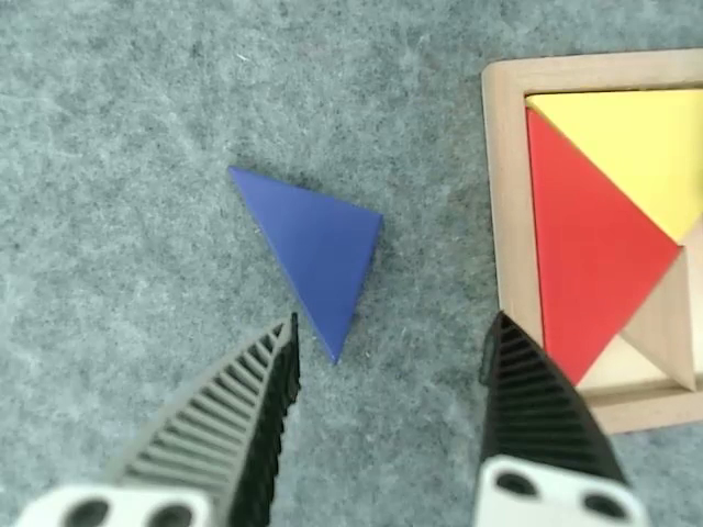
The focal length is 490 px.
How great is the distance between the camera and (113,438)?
15.1 centimetres

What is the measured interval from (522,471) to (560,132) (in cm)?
11.7

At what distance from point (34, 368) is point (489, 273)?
0.143m

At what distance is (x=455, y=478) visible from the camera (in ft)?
0.539

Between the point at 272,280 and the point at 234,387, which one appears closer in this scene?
the point at 234,387

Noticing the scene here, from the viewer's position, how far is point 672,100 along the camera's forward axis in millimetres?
160

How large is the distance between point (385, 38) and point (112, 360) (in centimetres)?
13.0

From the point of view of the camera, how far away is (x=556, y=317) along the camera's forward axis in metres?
0.158

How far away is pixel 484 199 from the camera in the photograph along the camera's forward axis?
0.163 m

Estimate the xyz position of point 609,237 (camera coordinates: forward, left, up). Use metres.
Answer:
(0.158, -0.082, 0.009)

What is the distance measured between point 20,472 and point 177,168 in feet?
0.337

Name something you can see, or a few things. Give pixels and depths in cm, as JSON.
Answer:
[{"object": "blue triangle", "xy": [313, 247], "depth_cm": 14.7}]

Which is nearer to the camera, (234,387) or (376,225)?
(234,387)

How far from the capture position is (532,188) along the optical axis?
156mm

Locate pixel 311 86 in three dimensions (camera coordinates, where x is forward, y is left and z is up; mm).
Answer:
(156, 12, 56)

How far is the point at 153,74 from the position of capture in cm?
15.0

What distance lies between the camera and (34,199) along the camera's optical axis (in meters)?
0.147
